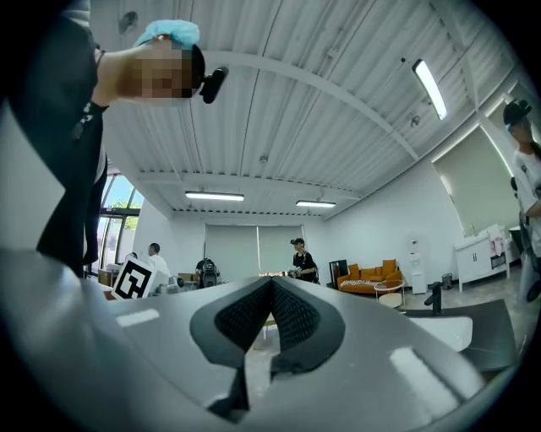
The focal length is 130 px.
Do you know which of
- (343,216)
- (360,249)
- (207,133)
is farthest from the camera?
(343,216)

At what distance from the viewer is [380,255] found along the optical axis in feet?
8.458

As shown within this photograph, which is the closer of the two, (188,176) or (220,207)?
(188,176)

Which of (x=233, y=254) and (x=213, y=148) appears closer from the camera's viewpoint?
(x=213, y=148)

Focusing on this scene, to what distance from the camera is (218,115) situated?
1209 millimetres

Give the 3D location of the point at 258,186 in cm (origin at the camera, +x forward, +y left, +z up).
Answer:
(236.6, 28.2, 50.5)

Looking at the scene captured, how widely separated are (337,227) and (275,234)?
86.08 inches

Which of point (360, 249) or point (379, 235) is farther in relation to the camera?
point (360, 249)

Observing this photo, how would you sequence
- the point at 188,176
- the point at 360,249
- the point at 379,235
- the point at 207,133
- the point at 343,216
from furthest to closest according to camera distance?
the point at 343,216, the point at 360,249, the point at 379,235, the point at 188,176, the point at 207,133

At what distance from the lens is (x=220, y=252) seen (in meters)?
3.547

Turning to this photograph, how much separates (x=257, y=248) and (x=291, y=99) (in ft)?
12.261

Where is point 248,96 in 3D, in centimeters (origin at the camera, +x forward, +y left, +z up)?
(106.4, 25.9, 125.1)

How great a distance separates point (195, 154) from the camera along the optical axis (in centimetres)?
168.4

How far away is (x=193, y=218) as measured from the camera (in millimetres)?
3512

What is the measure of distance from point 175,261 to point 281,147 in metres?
3.938

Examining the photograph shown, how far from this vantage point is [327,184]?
2.785 meters

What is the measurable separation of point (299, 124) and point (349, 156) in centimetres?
118.7

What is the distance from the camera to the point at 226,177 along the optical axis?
221.3cm

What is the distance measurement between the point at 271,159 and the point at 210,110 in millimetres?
1153

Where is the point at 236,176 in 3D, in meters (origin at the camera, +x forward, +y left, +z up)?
(2.270, 0.689, 0.672)

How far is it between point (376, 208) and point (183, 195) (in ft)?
16.118

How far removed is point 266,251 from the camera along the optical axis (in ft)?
12.897

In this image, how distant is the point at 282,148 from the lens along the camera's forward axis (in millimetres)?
1803
